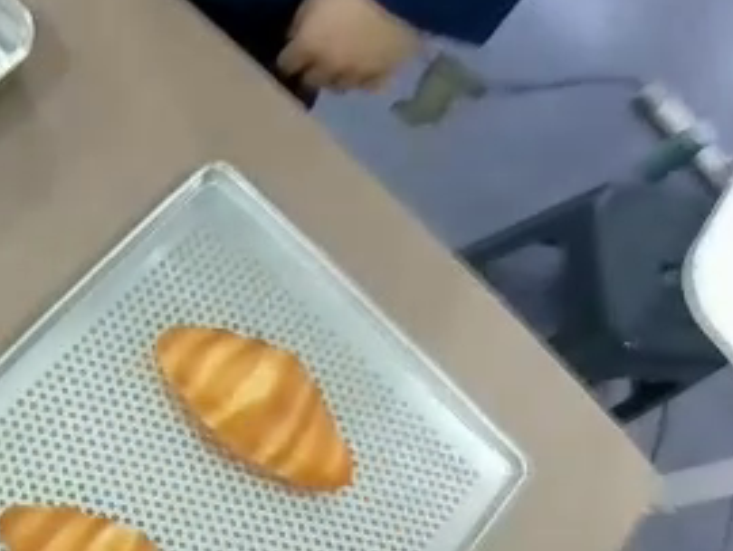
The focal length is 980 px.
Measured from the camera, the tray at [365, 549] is 24.3 in away.
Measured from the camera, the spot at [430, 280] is 27.6 in away.
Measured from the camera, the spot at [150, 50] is 26.6 in away.
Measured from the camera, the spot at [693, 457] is 71.9 in away.
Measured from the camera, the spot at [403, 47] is 30.7 in away.
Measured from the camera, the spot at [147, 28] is 26.8 in away.
